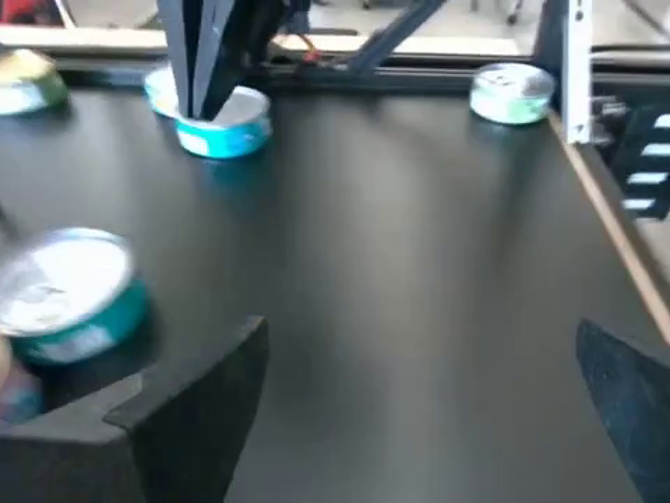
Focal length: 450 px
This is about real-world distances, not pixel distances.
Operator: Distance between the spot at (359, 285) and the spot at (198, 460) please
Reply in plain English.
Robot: Straight line: 235 mm.
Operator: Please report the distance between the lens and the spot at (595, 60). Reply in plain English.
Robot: The spot at (595, 60) sits about 539 mm away.
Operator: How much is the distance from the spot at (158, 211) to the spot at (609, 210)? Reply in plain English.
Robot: Approximately 369 mm.
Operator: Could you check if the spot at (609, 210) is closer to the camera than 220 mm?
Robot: No
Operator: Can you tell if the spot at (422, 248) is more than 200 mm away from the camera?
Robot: Yes
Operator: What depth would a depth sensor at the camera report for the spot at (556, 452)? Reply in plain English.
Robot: Maybe 221 mm.
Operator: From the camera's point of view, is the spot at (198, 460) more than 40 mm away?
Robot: Yes
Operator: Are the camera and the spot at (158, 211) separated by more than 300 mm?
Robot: Yes
